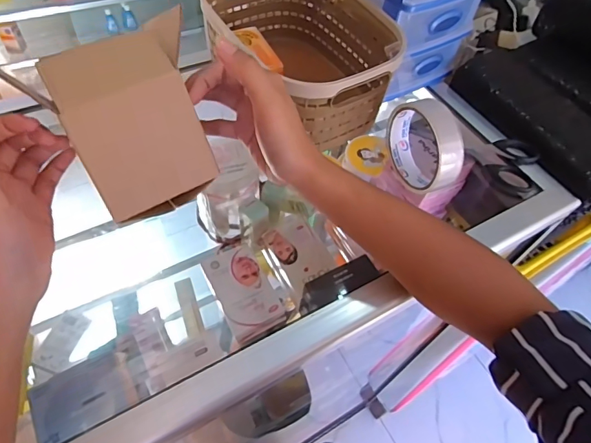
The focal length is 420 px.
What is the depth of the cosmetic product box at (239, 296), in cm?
58.1
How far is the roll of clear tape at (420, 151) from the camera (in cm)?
41.2
